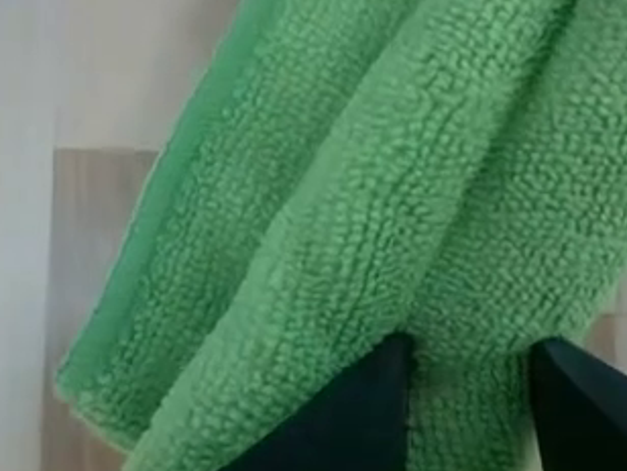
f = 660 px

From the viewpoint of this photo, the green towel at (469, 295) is 95 millimeters away.
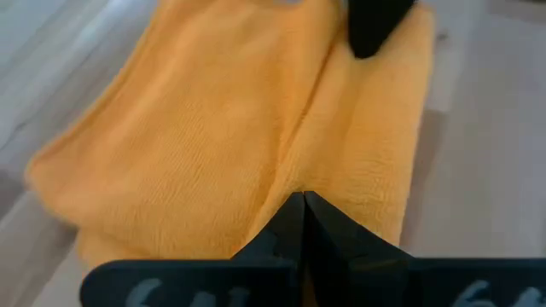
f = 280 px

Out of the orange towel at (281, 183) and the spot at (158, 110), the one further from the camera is the spot at (158, 110).
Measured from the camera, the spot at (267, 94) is 137 millimeters away.
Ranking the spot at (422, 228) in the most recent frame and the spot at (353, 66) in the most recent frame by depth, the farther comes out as the spot at (353, 66) in the most recent frame.
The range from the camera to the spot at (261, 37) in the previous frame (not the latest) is 101 millimeters.
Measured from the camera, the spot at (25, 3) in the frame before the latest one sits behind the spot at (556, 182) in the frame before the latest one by 20 millimeters.
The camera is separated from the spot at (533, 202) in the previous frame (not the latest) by 93 millimeters.
